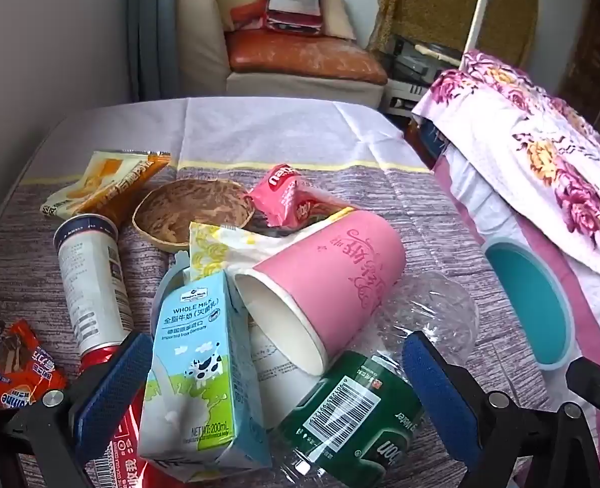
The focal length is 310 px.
Comparing how far the table near [293, 132] and the blue-and-green milk carton near [199, 375] are from the camera, the nearer is the blue-and-green milk carton.
Point [146, 139] lies at roughly 359 millimeters from the camera.
Out of point [56, 269] and the pink paper cup near [325, 283], the one further from the camera is point [56, 269].
When point [485, 302] and point [108, 74] are compared by distance to the camera, the closer is point [485, 302].
Point [255, 163] appears at a camera distance of 353 millimeters.
Relative to the camera, point [187, 417] sits at a depth of 105 millimeters.
